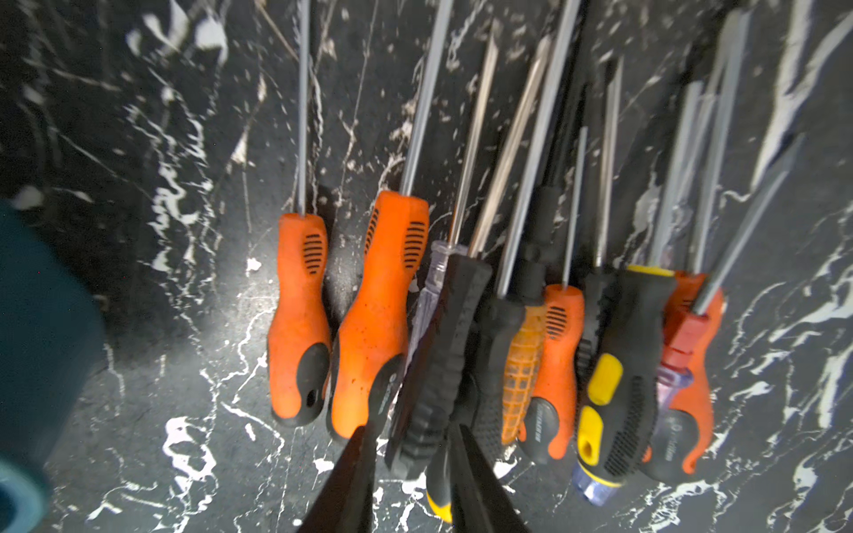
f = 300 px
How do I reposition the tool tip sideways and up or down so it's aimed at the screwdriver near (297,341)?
4.5 cm to the left / 1.5 cm up
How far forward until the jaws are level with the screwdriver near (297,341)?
2.7 cm
